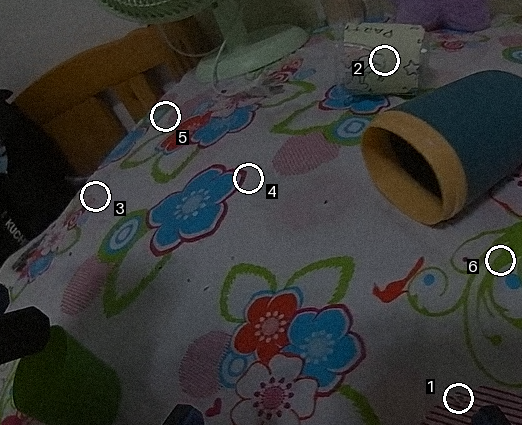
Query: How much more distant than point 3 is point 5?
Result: 8.6 centimetres
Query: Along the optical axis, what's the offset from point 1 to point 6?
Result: 3.8 centimetres
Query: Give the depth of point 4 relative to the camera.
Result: 29.2 centimetres
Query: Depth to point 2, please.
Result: 27.9 centimetres
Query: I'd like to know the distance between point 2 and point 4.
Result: 14.0 centimetres
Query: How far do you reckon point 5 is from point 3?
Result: 14.5 centimetres
